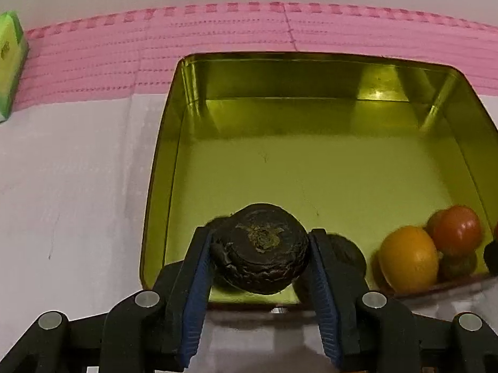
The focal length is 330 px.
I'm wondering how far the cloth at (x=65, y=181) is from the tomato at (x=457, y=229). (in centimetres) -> Approximately 26.9 cm.
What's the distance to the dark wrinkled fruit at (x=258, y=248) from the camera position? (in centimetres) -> Approximately 10.4 cm.
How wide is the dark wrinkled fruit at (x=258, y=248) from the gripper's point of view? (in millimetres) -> Approximately 32 mm.
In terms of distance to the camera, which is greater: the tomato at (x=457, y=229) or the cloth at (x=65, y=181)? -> The cloth.
